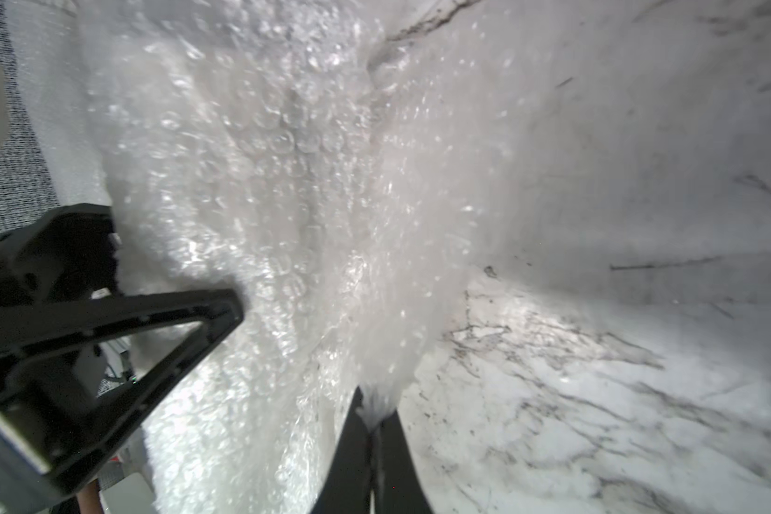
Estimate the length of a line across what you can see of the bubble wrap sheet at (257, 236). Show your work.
Physical size ≈ 14.9 cm
Opposite edges: (119, 258), (498, 200)
Size in pixels = √((498 − 119)² + (258 − 200)²) = 383 px
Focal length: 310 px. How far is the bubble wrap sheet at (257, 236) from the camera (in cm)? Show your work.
Depth = focal length × physical size / size in pixels = 310 × 14.9 / 383 = 12.1 cm
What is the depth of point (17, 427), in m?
0.091
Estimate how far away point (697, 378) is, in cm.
9.2
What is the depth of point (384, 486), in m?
0.060
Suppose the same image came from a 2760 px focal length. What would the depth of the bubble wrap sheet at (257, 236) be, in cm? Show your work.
Depth = focal length × physical size / size in pixels = 2760 × 14.9 / 383 = 107.4 cm
